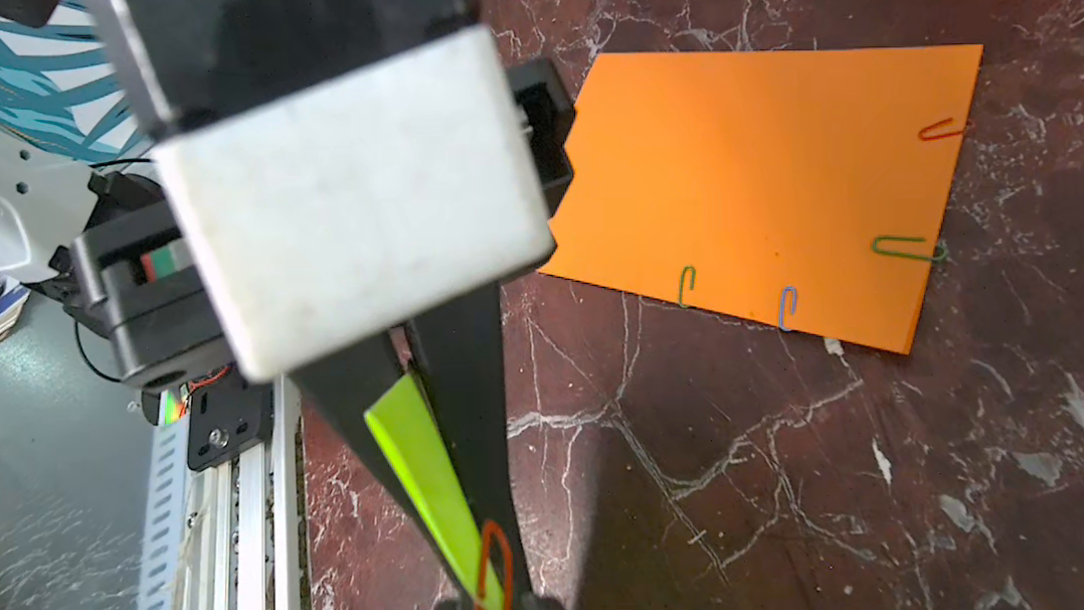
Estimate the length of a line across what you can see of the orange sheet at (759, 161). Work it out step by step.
True size ≈ 14.5 cm
Edges: (726, 313), (784, 52)
Apparent size = √((784 - 726)² + (313 - 52)²) = 267 px
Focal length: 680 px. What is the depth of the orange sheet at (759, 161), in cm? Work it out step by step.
Depth = focal length × true size / apparent size = 680 × 14.5 / 267 = 36.9 cm
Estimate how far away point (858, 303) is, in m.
0.298
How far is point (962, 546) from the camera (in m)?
0.247
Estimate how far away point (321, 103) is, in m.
0.062
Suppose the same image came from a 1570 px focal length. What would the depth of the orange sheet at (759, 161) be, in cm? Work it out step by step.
Depth = focal length × true size / apparent size = 1570 × 14.5 / 267 = 85.3 cm
